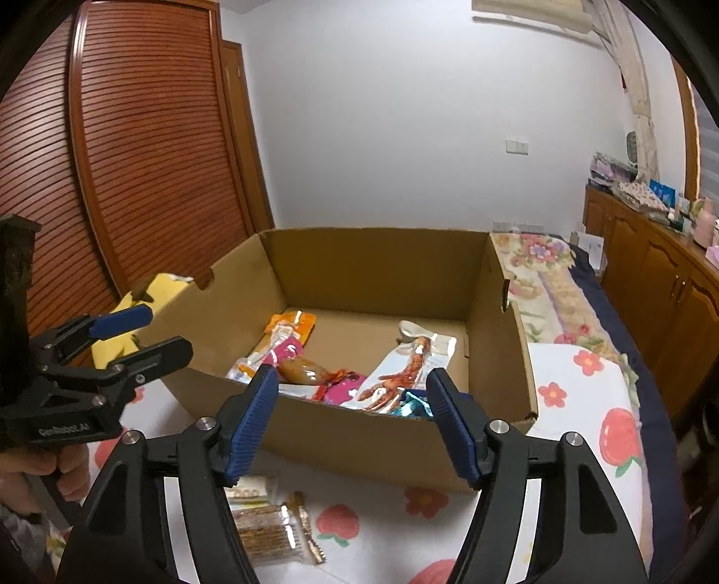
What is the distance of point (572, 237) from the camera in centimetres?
143.3

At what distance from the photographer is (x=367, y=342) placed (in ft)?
1.11

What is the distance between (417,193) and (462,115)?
678mm

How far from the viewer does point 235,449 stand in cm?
6.9

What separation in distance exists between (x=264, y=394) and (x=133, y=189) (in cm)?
92.0

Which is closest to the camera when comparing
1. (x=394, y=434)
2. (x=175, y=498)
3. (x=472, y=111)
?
(x=394, y=434)

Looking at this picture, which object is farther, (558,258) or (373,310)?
(558,258)

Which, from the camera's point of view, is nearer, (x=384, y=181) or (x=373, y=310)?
(x=373, y=310)

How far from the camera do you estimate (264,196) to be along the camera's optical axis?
6.928 ft

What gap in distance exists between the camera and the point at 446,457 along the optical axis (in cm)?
13.0

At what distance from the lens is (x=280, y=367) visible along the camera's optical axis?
27.3 centimetres

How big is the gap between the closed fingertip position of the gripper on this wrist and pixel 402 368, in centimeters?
15.6

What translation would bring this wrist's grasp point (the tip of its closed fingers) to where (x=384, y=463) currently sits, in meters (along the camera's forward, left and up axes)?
(0.026, -0.020, -0.071)

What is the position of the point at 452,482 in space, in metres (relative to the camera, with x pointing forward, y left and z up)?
(0.155, -0.071, -0.131)

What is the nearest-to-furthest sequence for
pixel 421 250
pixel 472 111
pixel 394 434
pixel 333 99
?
pixel 394 434, pixel 421 250, pixel 472 111, pixel 333 99

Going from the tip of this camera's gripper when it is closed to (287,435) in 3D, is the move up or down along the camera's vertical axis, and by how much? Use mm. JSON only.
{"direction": "down", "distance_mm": 58}

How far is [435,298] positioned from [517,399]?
8.82 inches

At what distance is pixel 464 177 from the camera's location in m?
1.69

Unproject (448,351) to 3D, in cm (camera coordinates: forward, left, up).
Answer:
(30.0, -11.1, -6.2)

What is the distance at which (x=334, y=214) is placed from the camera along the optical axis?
7.076 ft

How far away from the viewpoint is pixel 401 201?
1939mm

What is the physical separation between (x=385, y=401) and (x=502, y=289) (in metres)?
0.14

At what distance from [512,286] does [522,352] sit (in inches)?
33.84

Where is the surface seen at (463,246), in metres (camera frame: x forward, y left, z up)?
(0.292, -0.127, 0.057)

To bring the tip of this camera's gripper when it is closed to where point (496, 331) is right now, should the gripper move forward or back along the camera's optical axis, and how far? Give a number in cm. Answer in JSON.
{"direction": "forward", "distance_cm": 6.7}

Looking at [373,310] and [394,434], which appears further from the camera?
[373,310]

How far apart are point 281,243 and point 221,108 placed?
102.9 centimetres
